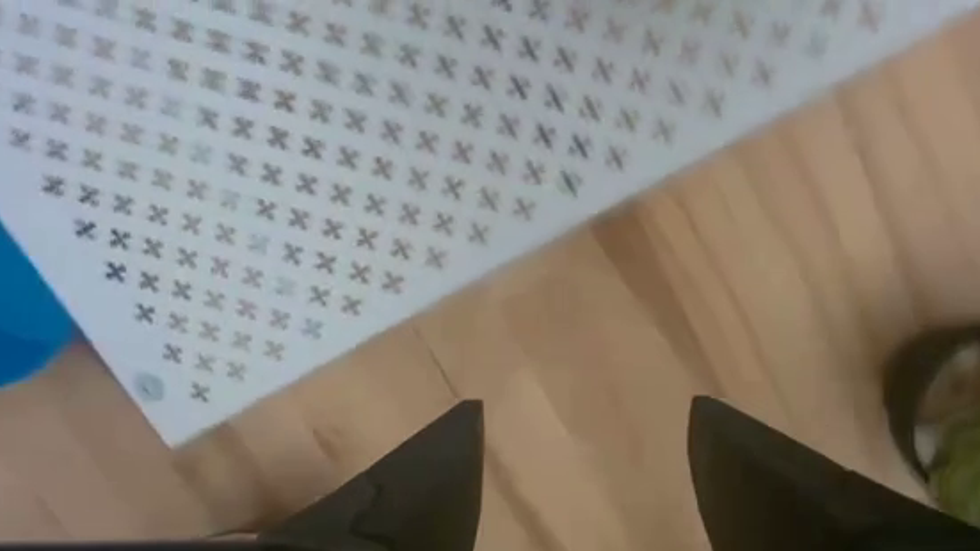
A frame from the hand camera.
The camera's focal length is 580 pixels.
Am I closer to the carried blue bowl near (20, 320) or to the white perforated board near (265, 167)?
A) the white perforated board
B) the carried blue bowl
A
